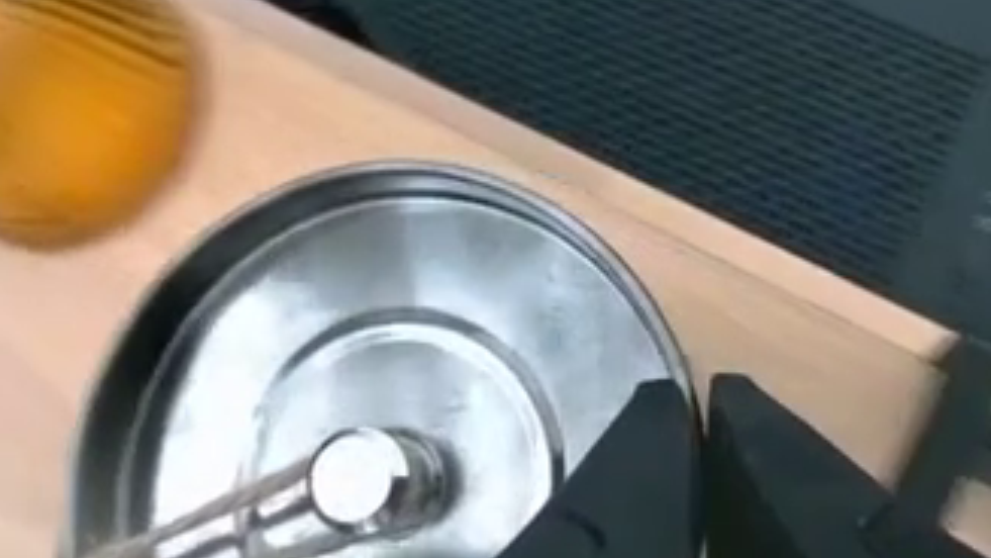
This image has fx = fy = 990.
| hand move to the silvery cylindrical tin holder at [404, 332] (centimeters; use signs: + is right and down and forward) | -3.6, -0.1, 2.0 |
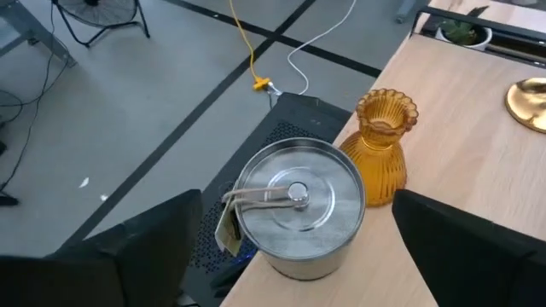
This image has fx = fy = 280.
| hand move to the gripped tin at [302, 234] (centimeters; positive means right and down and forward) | 0.5, 3.8, 3.2 |
